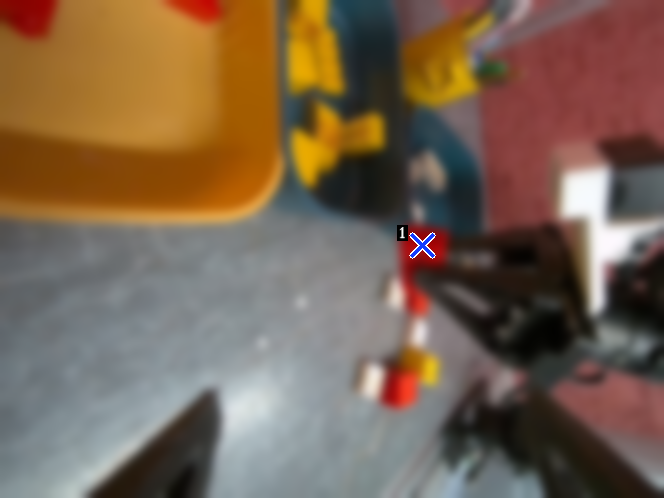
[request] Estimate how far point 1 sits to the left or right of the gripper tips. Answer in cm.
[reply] 3.7 cm to the right or so.
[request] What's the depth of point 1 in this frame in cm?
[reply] Approximately 21.8 cm.
